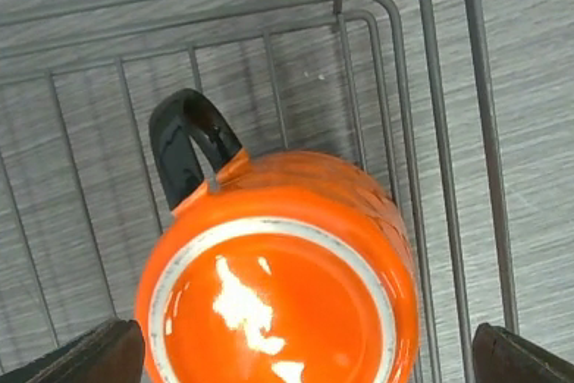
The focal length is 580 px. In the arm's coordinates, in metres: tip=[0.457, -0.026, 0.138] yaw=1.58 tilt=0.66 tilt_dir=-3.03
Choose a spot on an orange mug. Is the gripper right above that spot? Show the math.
Orange mug: at (276, 326)
Spot straight below the gripper: (310, 320)
Error right in the picture ≈ -0.010 m
Error up in the picture ≈ -0.002 m
Picture right, in the arm's axes = (cos(yaw), sin(yaw)) = (cos(1.58), sin(1.58)) = (-0.009, 1.000)
Picture up, in the arm's axes = (-sin(yaw), cos(yaw)) = (-1.000, -0.009)
Move = error right · picture right + error up · picture up = -0.010 · (-0.009, 1.000) + (-0.002) · (-1.000, -0.009) = (0.002, -0.010) m
Goal = tip + move = (0.457, -0.026) + (0.002, -0.010) = (0.459, -0.036) m
Length of the move = √(0.002² + (-0.010)²) = 0.010 m
Lined up (within 0.02 m)? 0.010 < 0.02, so yes
